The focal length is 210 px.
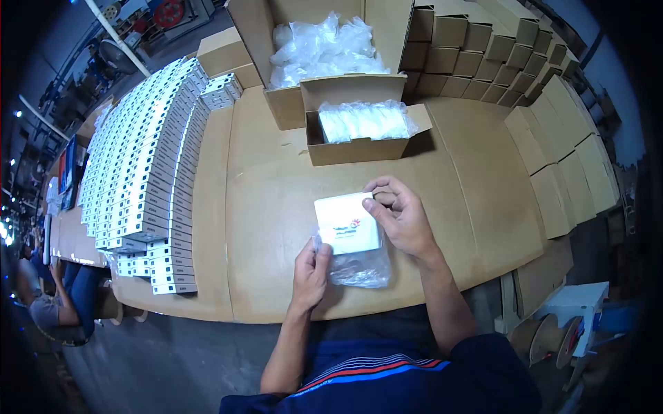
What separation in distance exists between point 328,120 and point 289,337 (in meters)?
0.43

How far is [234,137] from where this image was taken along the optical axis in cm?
55.2

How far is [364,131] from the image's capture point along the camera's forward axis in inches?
16.04

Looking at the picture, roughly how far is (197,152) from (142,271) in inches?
14.61

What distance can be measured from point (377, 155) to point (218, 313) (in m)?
0.54

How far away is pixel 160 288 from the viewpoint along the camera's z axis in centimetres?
35.6

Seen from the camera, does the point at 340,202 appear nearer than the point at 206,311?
Yes

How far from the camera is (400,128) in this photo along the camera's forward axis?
39.8 centimetres

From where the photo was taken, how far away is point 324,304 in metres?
0.41

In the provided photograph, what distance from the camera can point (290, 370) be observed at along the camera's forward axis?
31.0 cm

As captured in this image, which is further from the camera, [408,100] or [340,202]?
[408,100]

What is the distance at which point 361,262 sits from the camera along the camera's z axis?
33.2 cm

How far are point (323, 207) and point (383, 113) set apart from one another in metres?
0.26

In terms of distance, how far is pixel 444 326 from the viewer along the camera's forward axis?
29.9cm

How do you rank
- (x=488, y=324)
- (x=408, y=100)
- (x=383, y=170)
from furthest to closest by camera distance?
(x=488, y=324)
(x=408, y=100)
(x=383, y=170)

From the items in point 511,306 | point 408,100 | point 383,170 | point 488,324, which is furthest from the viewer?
point 488,324

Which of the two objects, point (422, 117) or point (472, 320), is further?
point (422, 117)

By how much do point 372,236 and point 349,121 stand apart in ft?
0.82

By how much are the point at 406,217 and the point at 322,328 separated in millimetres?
342

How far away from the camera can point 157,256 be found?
0.38 m

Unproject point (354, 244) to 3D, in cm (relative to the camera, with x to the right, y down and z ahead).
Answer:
(4.3, 5.5, 31.2)

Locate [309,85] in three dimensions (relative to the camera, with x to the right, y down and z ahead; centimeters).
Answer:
(-3.3, -23.6, 36.1)

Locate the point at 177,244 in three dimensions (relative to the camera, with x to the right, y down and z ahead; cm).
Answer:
(-35.7, 8.9, 41.5)
